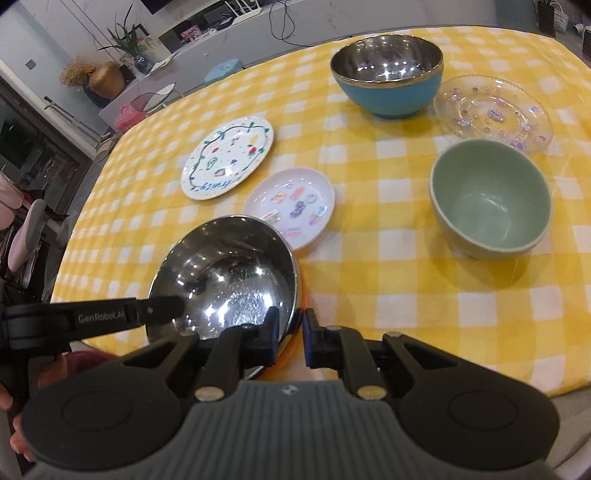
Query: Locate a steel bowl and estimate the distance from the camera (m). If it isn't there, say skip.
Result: 228,273, 0.21 meters
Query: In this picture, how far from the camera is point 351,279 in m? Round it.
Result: 0.23 meters
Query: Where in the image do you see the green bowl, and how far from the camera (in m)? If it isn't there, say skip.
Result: 491,199, 0.19 meters
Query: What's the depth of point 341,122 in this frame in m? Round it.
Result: 0.32 meters
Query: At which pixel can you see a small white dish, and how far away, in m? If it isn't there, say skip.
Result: 292,206, 0.28 meters
